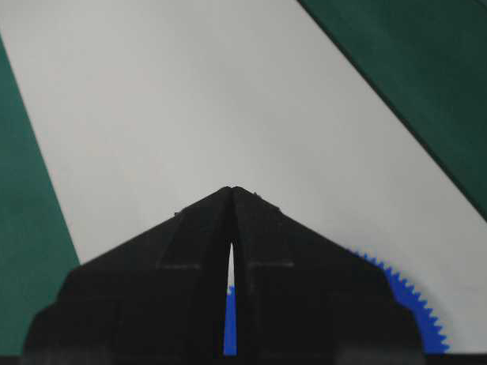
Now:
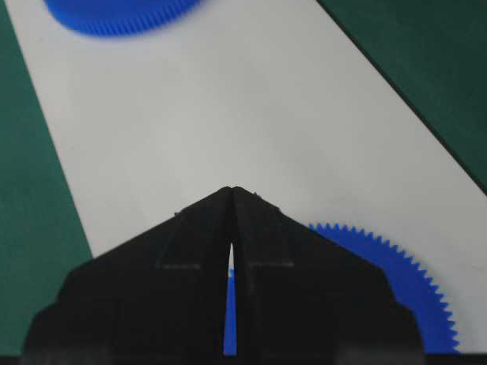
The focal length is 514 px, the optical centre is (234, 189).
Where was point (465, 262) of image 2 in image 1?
[460, 285]
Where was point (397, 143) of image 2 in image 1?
[391, 162]
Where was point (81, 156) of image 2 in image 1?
[74, 174]
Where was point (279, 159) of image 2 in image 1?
[273, 178]
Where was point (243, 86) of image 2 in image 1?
[237, 102]
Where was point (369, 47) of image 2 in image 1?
[364, 61]
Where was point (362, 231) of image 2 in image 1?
[357, 252]
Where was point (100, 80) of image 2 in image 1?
[92, 95]
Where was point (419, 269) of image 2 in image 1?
[413, 291]
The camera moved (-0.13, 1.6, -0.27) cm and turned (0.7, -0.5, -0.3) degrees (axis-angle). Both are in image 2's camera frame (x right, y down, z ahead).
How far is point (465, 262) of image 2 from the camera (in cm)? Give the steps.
Match in image 1: (460, 285)
Lens distortion: small
Without the rotation = (460, 285) rotated by (-0.7, 0.5, 0.3) degrees = (465, 293)
Shift in y = 293 − 262 = 31 px
Pixels from centre = 293 − 189 = 104 px
Depth = (focal length × move down − pixels from centre × move ahead) ÷ shift = (514 × 1.6 − 104 × (-0.27)) ÷ 31 = (822.4 − (-28.08)) ÷ 31 = 850.48 ÷ 31 = 27.4 cm
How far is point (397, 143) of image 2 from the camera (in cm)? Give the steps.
Match in image 1: (391, 162)
Lens distortion: small
Without the rotation = (391, 162) rotated by (-0.7, 0.5, 0.3) degrees = (396, 169)
Shift in y = 169 − 143 = 26 px
Pixels from centre = 169 − 189 = -20 px
Depth = (focal length × move down − pixels from centre × move ahead) ÷ shift = (514 × 1.6 − (-20) × (-0.27)) ÷ 26 = (822.4 − 5.4) ÷ 26 = 817 ÷ 26 = 31.4 cm
